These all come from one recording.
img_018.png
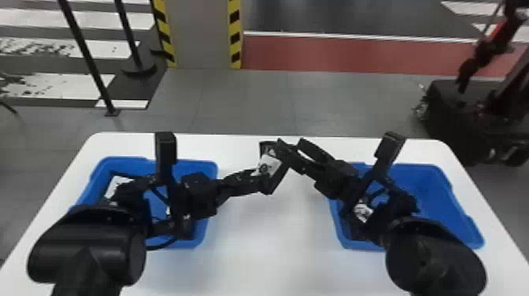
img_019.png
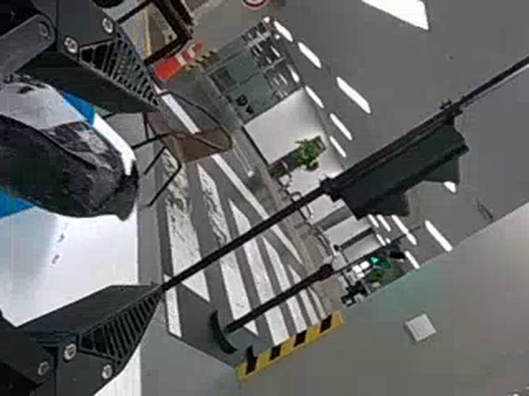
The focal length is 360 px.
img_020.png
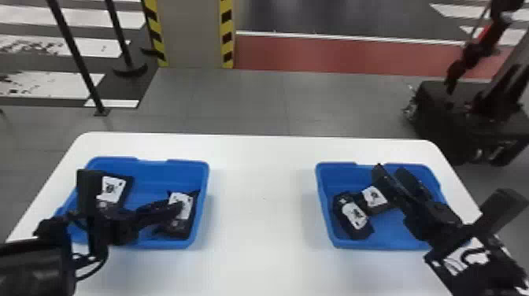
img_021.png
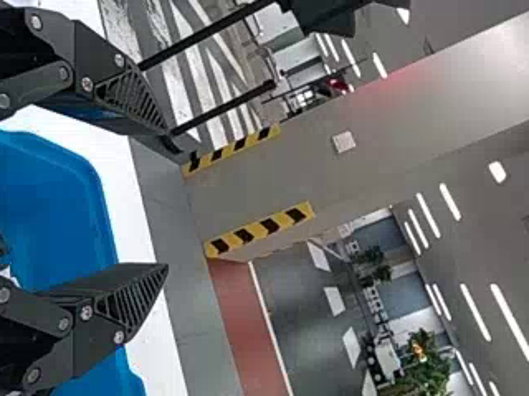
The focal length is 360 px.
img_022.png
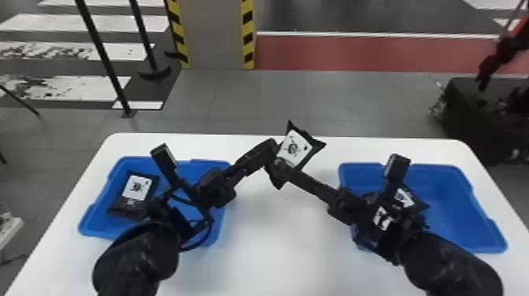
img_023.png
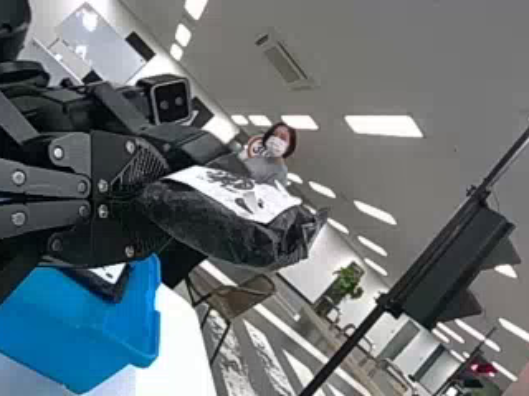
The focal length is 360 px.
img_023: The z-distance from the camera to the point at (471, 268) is 1.72 m.
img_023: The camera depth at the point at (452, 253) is 1.79 m.
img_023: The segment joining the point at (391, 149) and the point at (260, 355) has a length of 2.76 m.
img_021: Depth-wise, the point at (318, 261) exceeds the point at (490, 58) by 5.21 m.
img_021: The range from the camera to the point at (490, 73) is 2.15 m.
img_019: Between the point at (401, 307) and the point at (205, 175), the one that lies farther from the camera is the point at (205, 175).
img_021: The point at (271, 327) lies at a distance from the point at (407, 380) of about 6.30 m.
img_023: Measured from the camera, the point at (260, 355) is 3.71 m away.
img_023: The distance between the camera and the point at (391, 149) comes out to 4.23 m.
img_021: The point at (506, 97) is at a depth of 2.08 m.
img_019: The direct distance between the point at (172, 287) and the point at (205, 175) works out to 2.41 m.
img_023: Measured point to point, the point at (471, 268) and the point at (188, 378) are 1.65 m apart.
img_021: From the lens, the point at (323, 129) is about 2.43 m away.
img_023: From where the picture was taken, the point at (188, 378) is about 0.55 m away.
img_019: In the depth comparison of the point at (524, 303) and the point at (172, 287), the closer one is the point at (524, 303).
